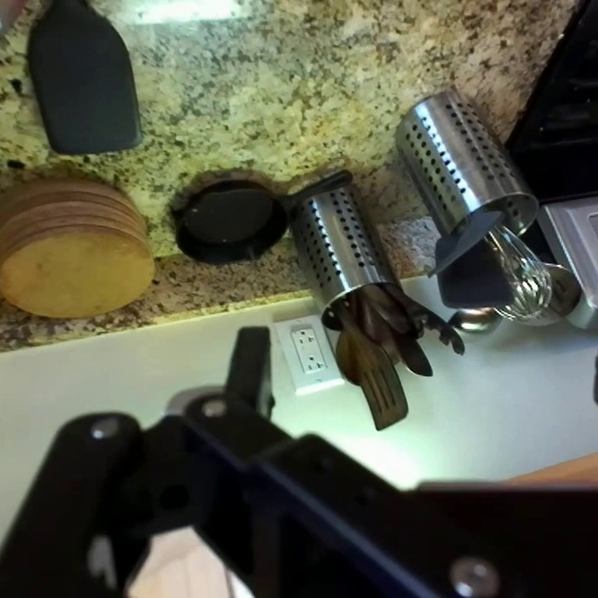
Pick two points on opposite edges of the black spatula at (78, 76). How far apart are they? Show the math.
Real span ≈ 9.4 cm
Opposite edges: (33, 84), (131, 67)
Span in the image = √((131 - 33)² + (84 - 67)²) = 99 px
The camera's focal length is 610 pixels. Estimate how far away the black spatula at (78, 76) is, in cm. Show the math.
Distance from the camera = focal length · real span / span in the image = 610 · 9.4 / 99 = 57.9 cm
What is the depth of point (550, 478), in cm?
47.2
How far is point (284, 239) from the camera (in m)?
0.92
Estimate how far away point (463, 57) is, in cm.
74.6
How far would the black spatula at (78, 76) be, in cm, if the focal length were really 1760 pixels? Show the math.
Distance from the camera = focal length · real span / span in the image = 1760 · 9.4 / 99 = 167.1 cm
